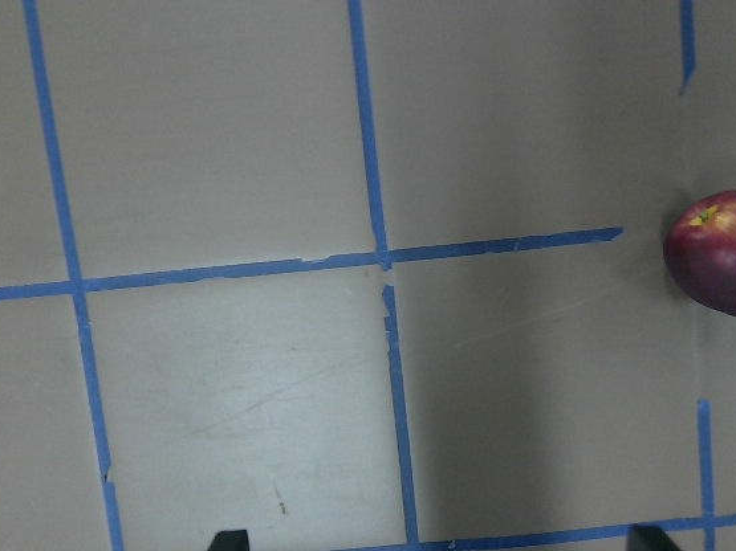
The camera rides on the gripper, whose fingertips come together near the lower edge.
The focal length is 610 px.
**The maroon apple closer than 15 centimetres to the fingertips? Yes or no?**
No.

